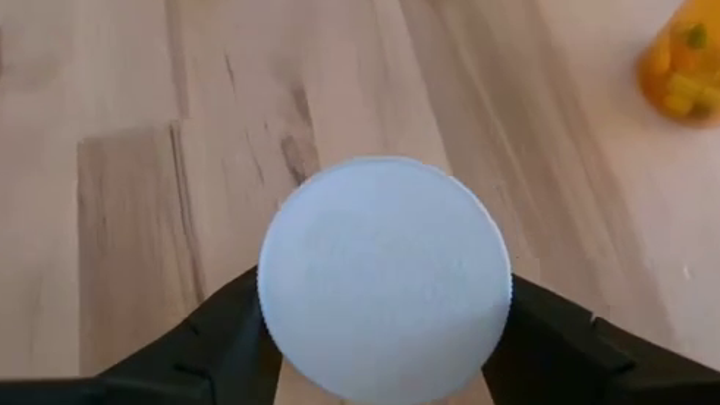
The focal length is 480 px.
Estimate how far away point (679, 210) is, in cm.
15.5
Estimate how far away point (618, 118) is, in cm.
16.7
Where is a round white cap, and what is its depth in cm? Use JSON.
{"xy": [384, 272], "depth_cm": 8.0}
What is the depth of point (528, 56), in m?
0.177
